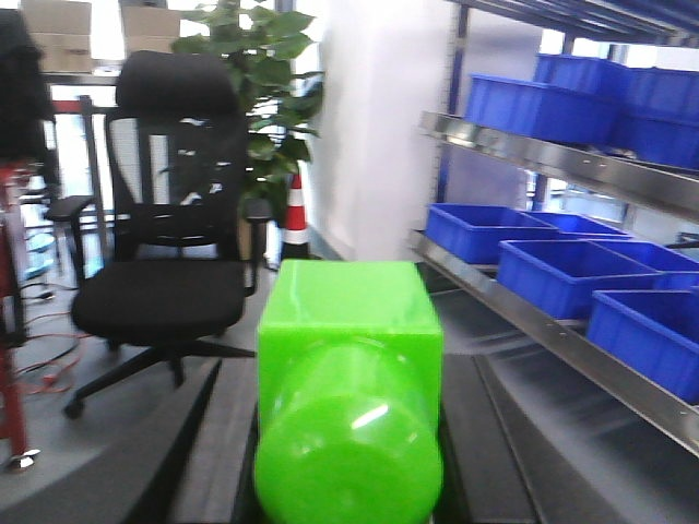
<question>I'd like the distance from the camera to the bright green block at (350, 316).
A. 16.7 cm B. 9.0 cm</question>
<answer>B. 9.0 cm</answer>
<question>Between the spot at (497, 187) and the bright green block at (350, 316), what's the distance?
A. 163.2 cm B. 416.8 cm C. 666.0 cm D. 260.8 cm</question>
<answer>D. 260.8 cm</answer>
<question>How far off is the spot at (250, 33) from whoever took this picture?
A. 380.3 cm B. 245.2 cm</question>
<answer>B. 245.2 cm</answer>
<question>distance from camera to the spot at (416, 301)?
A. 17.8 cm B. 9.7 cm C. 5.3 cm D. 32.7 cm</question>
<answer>B. 9.7 cm</answer>
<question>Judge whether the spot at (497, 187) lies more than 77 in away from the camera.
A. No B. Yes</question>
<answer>B. Yes</answer>
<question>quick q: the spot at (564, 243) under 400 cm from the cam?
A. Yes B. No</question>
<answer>A. Yes</answer>
